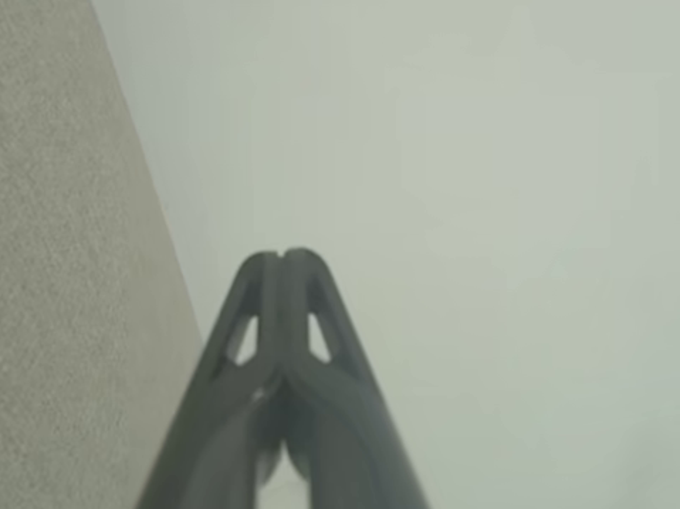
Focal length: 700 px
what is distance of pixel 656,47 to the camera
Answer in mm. 608
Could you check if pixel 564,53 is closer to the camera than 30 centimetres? no
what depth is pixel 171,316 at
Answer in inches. 17.0
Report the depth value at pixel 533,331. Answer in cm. 80.4
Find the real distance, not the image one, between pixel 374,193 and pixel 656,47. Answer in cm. 28.1
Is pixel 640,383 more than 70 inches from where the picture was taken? no
